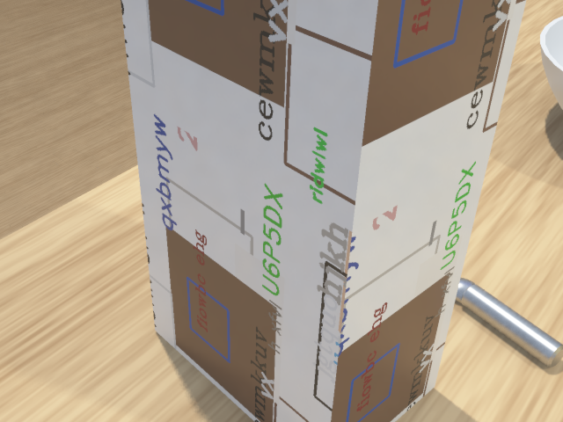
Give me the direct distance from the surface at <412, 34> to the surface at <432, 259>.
I get 83 mm.
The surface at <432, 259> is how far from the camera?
The surface at <432, 259> sits about 213 mm away.
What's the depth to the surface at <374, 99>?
It's about 152 mm away.
